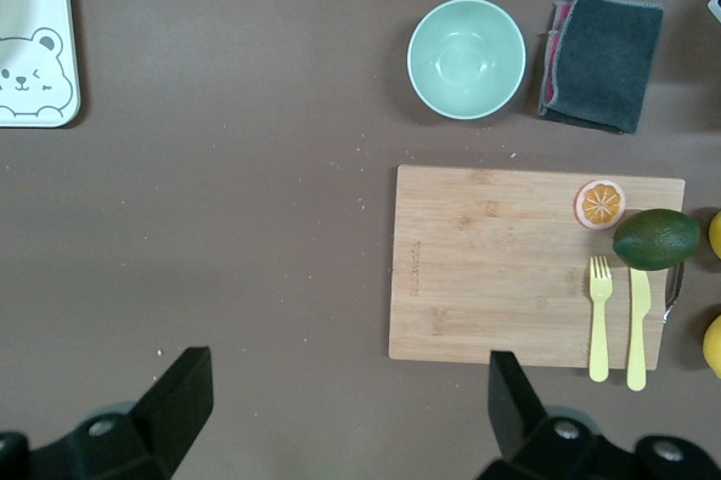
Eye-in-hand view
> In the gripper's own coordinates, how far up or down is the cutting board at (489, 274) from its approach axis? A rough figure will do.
It's 3 inches down in the gripper's frame.
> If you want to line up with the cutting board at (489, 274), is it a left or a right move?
I'd say right.
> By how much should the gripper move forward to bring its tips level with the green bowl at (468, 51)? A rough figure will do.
Close to 14 inches.
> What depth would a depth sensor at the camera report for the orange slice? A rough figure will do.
About 21 inches.
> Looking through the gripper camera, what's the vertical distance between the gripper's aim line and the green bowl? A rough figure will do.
Go 7 inches up.
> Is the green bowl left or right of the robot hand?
Should be right.
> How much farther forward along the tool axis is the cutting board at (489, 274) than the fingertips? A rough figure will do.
15 inches more.
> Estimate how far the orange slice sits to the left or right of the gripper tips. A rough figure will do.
I'd say 10 inches to the right.
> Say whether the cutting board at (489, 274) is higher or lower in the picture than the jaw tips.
The cutting board at (489, 274) is higher in the picture.
